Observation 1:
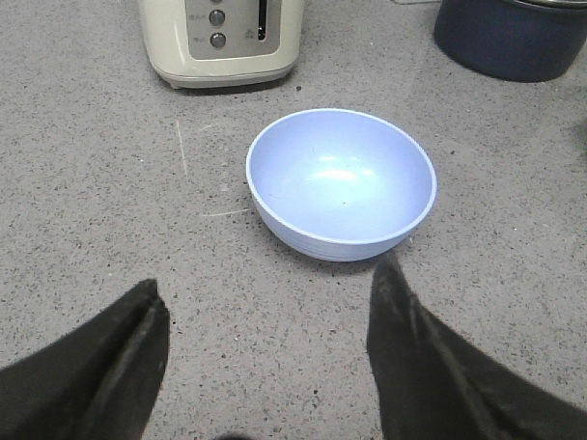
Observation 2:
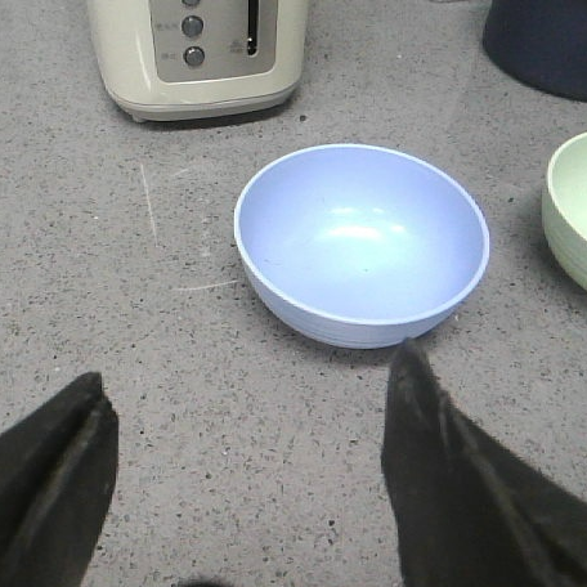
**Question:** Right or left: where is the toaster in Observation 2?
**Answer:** Left.

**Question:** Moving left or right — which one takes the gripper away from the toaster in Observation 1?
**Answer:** Right.

